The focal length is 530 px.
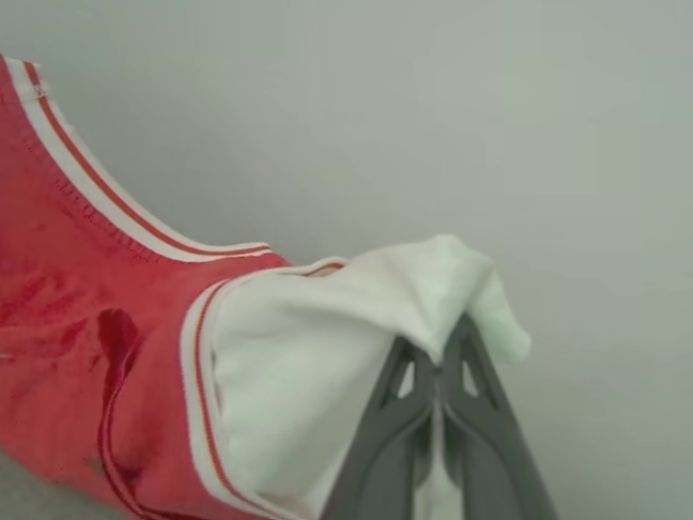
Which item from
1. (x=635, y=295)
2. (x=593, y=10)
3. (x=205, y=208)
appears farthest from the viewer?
(x=205, y=208)

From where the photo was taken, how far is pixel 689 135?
233 millimetres

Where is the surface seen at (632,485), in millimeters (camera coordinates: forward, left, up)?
(343, -209, -165)

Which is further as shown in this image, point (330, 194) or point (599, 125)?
point (330, 194)

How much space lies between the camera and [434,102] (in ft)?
0.926

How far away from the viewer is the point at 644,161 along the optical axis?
9.73 inches

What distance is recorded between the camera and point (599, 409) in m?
0.326

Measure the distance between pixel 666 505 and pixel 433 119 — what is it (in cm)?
32.2

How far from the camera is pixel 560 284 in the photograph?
0.297 m

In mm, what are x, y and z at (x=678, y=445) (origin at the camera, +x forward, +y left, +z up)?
(311, -223, -125)

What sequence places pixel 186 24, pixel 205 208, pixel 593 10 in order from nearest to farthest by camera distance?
pixel 593 10
pixel 186 24
pixel 205 208

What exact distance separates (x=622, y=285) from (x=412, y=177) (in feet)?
0.453

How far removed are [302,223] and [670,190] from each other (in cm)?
22.4

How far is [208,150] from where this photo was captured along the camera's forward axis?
0.365m

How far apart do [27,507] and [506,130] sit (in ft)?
0.894

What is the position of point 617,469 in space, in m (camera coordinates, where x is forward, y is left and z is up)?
(0.342, -0.196, -0.152)

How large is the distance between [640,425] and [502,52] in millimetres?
252

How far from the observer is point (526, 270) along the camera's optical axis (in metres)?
0.303

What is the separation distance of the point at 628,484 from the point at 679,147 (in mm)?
250

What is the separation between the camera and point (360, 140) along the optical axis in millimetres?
313

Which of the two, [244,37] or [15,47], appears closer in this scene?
[244,37]

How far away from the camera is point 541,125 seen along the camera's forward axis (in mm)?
262

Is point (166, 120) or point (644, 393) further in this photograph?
point (166, 120)
